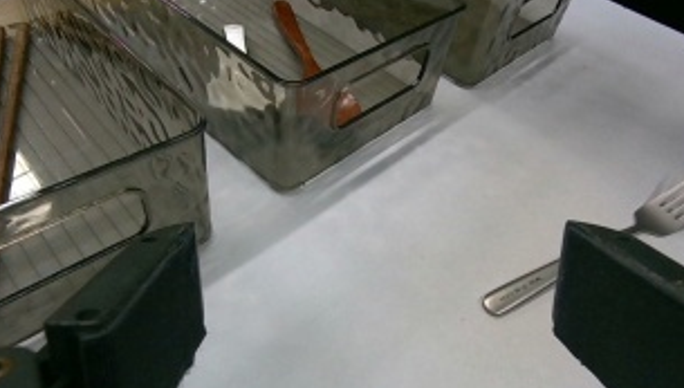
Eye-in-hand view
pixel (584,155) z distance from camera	34.7 cm
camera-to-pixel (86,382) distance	6.0 cm
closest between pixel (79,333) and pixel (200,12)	pixel (79,333)
